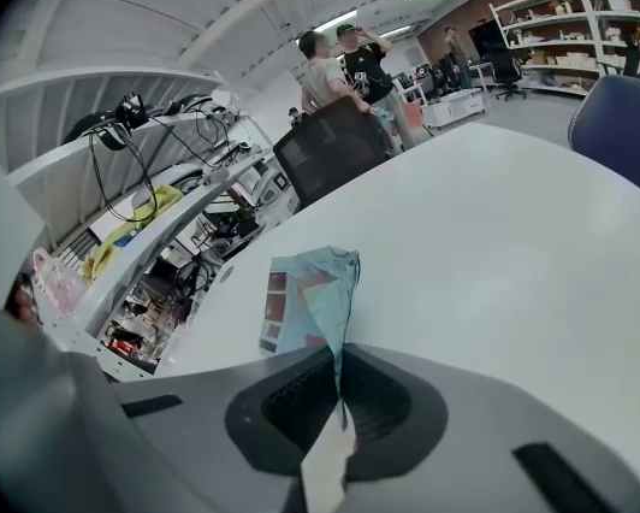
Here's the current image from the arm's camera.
closer to camera: pixel (256, 206) or pixel (368, 240)? Answer: pixel (368, 240)
Pick the farther one: pixel (491, 295) or pixel (383, 89). Answer: pixel (383, 89)
is the camera less than 6.3 cm away from pixel (503, 300)
True or false? Answer: False.
distance from camera to pixel (291, 153) in centimetres? Just the number. Answer: 87.4
How far would I have to move to get from pixel (491, 295) to pixel (503, 300) in a straight line in centimetres? Just the number. Answer: 1.0
I want to know how far pixel (479, 302) is from the camera. Give it in centimetres. Just the number. Answer: 10.1
need distance pixel (479, 302) to pixel (368, 240)
Give it in centimetres. Just the number. Answer: 14.6
